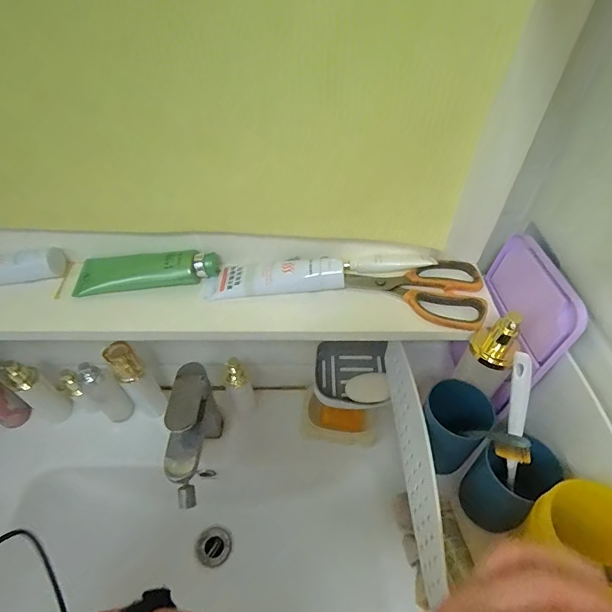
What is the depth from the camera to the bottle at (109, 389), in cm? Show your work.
Edge pixels: (79, 363), (129, 419)
True span parallel to the image plane ~ 11.7 cm
Span in pixels = sqrt((129 - 79)**2 + (419 - 363)**2) = 75 px
Focal length ~ 390 px
Depth = focal length * true span / span in pixels = 390 * 11.7 / 75 = 60.8 cm
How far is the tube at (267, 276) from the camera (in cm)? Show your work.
Edge pixels: (208, 287), (344, 276)
True span parallel to the image plane ~ 15.2 cm
Span in pixels = sqrt((344 - 208)**2 + (287 - 276)**2) = 136 px
Depth = focal length * true span / span in pixels = 390 * 15.2 / 136 = 43.6 cm
